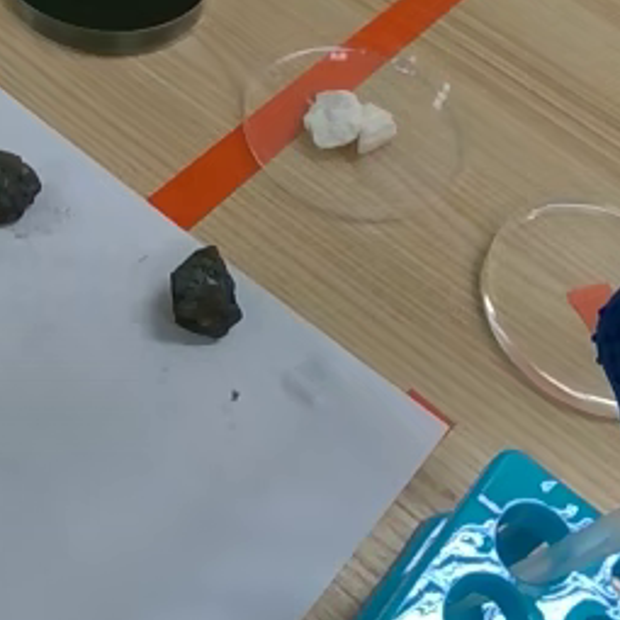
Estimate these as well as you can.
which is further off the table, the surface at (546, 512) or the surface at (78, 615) the surface at (546, 512)
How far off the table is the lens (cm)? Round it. 27 cm
